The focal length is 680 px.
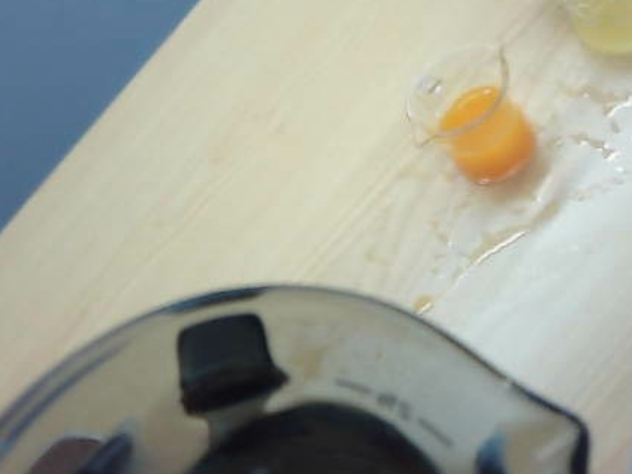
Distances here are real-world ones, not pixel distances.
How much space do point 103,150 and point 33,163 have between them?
7.3 centimetres

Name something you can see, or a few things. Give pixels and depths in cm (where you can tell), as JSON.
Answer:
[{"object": "table", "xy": [323, 60], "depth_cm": 53.3}, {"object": "orange cup", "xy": [478, 127], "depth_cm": 36.5}, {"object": "measuring cup", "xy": [293, 435]}]

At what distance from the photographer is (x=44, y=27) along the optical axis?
2.019 ft

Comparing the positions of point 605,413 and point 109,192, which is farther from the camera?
point 109,192

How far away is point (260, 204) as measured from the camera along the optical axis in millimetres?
500

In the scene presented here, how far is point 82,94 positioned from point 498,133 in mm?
447

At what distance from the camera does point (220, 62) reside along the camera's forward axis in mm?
614

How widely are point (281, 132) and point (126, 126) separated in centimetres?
20.2

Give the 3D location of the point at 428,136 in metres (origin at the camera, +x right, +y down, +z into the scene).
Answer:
(0.074, -0.066, 0.438)

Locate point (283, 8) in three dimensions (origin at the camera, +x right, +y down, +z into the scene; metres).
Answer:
(-0.029, -0.204, 0.598)

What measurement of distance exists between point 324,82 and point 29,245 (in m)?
0.326

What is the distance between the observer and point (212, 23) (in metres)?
0.652

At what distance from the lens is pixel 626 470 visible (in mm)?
293

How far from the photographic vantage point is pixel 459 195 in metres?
0.404

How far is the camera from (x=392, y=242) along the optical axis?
0.417 m

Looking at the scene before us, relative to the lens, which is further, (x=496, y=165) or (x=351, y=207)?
(x=351, y=207)

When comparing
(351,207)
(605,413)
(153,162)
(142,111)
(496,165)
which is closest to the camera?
(605,413)

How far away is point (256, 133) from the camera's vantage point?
0.539m
